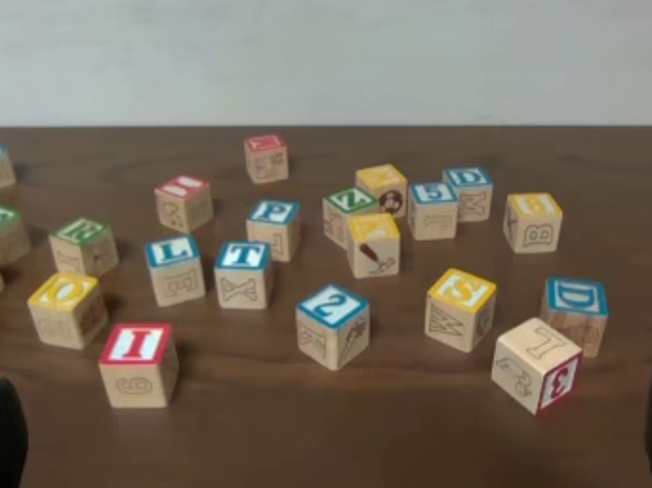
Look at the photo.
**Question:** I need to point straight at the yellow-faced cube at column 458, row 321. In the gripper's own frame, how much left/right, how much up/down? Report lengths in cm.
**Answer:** right by 6.9 cm, then down by 12.6 cm

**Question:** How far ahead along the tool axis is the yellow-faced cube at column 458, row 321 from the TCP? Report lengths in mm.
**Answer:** about 214 mm

